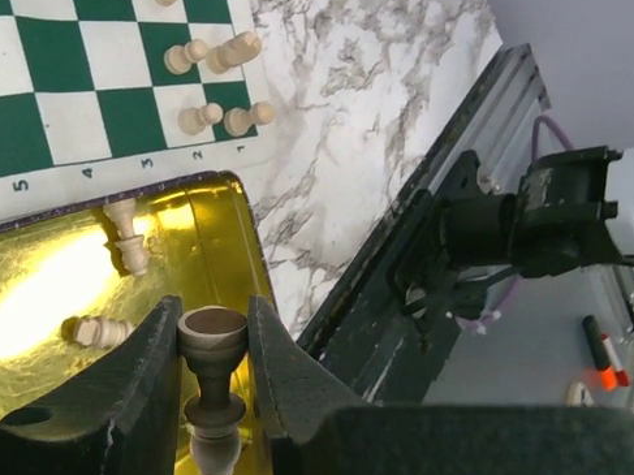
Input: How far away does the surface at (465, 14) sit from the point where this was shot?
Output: roughly 622 mm
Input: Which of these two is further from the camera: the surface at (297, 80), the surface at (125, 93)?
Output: the surface at (297, 80)
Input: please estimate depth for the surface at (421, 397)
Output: roughly 496 mm
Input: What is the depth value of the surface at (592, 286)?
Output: roughly 846 mm
